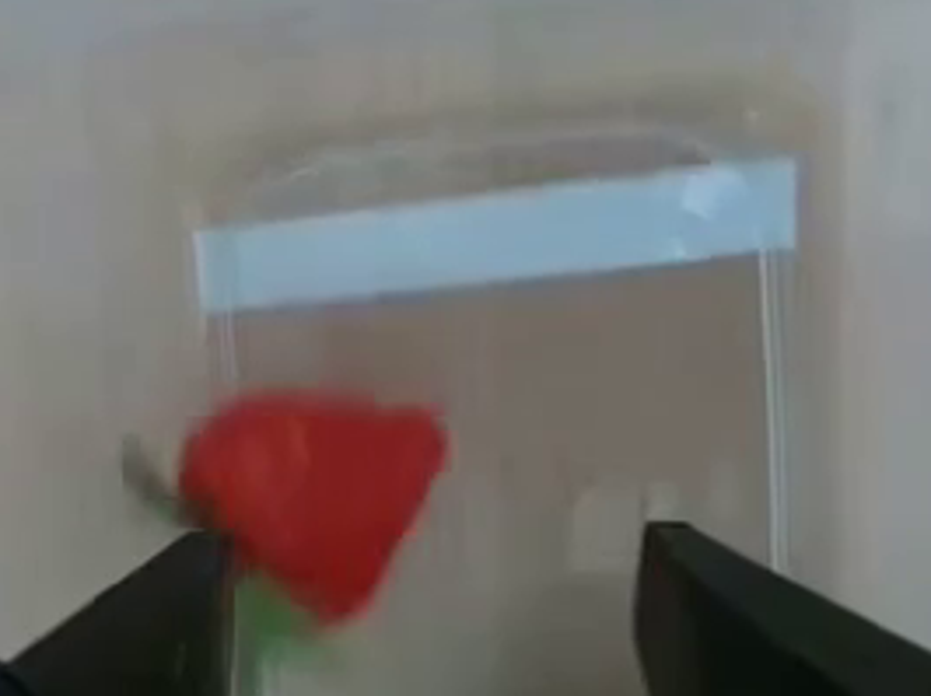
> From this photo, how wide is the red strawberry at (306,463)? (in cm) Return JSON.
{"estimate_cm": 3.3}
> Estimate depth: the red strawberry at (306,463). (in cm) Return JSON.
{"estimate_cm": 15.7}
